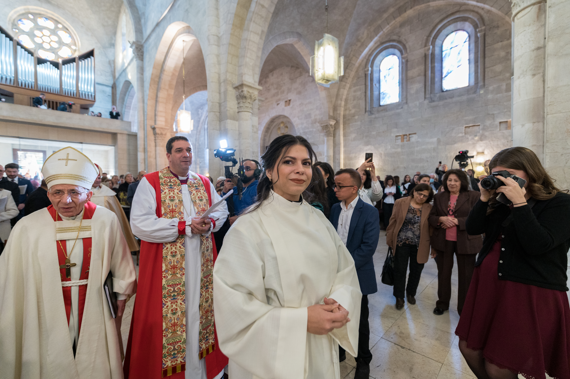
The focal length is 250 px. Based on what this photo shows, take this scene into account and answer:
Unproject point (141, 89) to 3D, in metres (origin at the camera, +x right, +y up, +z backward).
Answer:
(-7.44, 5.17, -13.04)

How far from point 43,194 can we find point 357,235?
4.10 m

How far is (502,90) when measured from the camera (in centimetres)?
855

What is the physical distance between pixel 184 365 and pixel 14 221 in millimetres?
4676

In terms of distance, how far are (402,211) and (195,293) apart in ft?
8.91

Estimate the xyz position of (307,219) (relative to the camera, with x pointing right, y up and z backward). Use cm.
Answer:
(11, -15, -122)

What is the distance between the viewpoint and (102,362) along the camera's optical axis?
1.52 metres

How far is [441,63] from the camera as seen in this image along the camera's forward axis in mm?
9945

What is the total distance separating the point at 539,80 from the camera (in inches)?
114

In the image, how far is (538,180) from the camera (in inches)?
54.6

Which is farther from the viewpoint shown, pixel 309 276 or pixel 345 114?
pixel 345 114

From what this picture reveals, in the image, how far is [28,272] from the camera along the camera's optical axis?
4.62 feet

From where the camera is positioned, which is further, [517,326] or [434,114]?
[434,114]

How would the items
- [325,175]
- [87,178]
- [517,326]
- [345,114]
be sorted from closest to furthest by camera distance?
[517,326]
[87,178]
[325,175]
[345,114]

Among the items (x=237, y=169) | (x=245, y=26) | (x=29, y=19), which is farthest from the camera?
(x=29, y=19)

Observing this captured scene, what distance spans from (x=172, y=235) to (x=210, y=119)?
6.60m

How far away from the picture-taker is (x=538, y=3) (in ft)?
9.32

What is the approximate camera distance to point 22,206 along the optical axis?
4.79 m

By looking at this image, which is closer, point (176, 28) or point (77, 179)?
point (77, 179)

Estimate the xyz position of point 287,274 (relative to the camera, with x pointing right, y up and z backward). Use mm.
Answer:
(11, -355, -1045)

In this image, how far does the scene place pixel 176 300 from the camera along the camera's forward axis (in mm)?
1917

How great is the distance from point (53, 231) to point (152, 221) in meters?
0.55

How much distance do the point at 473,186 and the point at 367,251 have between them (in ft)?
13.1
